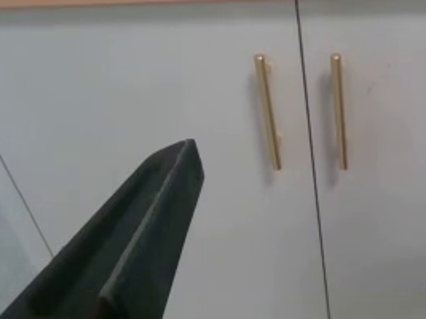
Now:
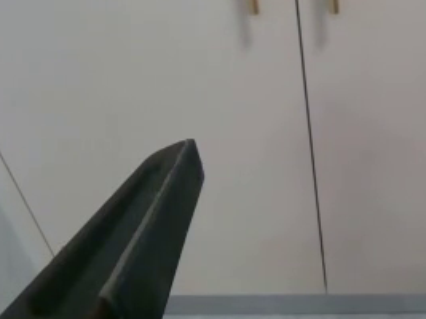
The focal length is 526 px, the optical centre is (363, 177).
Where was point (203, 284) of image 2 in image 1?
out of view
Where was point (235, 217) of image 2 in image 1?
[255, 308]
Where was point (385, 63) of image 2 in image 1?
[386, 196]
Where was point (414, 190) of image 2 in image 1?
[410, 288]
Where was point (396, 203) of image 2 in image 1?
[395, 297]
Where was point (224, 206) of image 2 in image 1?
[245, 300]
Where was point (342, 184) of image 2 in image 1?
[348, 283]
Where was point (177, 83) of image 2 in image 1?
[209, 211]
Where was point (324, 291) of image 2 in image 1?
out of view
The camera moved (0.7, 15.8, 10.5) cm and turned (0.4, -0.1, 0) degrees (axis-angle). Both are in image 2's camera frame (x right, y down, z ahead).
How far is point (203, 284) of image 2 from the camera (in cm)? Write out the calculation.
In image 1: out of view, so can't triangulate
Estimated depth ~ 80.0 cm
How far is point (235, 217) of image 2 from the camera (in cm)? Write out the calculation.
In image 1: (255, 308)
Lens distortion: small
Corrected for the turn = (255, 308) rotated by (-0.4, 0.1, 0) degrees = (256, 312)
Disparity in y = 312 - 217 = 95 px
Pixels from centre = 312 - 177 = 135 px
Depth = (focal length * move down - pixels from centre * move ahead) / disparity = (526 * 15.8 - 135 * 10.5) / 95 = (8310.8 - 1417.5) / 95 = 6893.3 / 95 = 72.6 cm
